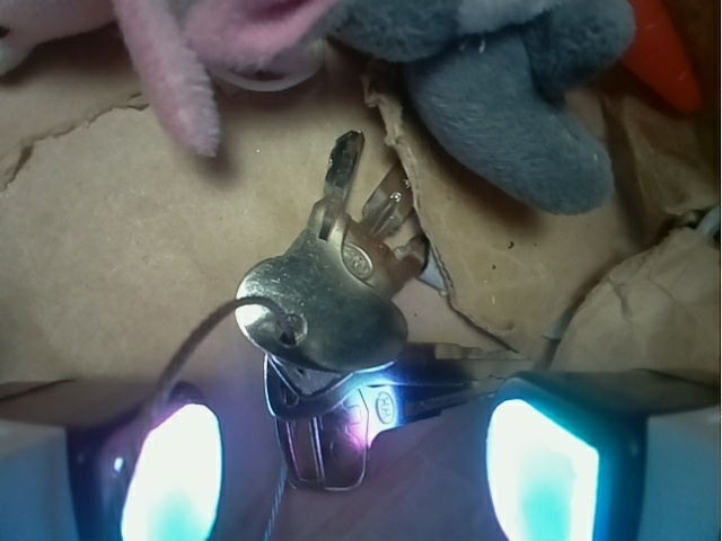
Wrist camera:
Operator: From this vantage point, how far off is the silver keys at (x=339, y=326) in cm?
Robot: roughly 7.3 cm
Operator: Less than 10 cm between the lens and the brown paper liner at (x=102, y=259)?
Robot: yes
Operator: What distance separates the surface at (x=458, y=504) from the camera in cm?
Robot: roughly 8.1 cm
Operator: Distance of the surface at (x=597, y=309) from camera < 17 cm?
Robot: yes
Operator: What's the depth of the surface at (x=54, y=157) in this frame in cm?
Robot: roughly 6.4 cm
